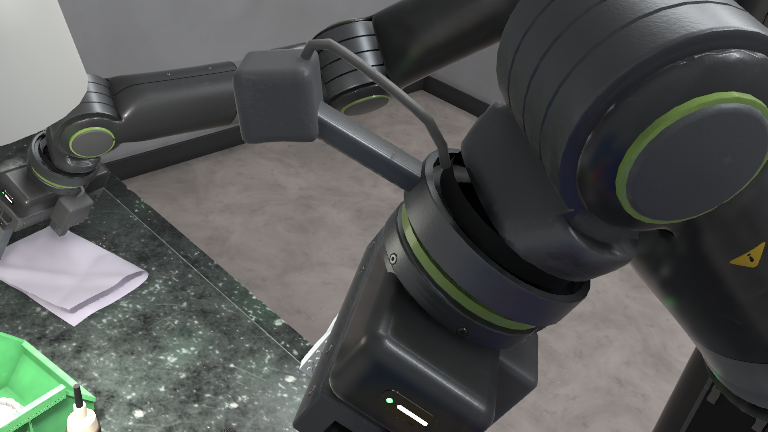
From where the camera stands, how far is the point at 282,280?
2.030 m

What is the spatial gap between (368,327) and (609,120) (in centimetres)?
9.0

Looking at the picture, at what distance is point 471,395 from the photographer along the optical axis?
0.206 m

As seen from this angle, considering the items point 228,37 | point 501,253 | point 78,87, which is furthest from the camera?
point 228,37

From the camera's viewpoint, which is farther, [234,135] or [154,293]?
[234,135]

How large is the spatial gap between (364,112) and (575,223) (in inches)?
24.46

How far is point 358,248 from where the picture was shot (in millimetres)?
2211

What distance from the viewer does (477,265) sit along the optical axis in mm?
205

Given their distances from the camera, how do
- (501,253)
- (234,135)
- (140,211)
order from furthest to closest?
(234,135) → (140,211) → (501,253)

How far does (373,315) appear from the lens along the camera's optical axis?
21.2 cm

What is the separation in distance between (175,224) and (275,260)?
0.353m

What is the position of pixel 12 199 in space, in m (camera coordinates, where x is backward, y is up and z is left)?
(-0.704, 0.017, 0.374)

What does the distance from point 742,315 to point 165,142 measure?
2.363 m

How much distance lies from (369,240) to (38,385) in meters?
1.637

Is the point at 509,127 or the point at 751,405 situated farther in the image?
the point at 751,405

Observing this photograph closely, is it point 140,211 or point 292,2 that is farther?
point 292,2

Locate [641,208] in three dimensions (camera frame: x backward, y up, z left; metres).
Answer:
(-0.184, 0.002, -0.068)

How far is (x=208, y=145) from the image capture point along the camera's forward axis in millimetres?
2551

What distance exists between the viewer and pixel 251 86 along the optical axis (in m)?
0.206

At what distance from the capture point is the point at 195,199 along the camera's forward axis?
2.317m

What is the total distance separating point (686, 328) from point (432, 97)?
10.073ft

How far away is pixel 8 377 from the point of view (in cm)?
65.5

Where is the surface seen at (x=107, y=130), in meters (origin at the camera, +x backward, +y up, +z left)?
(-0.674, 0.083, 0.267)
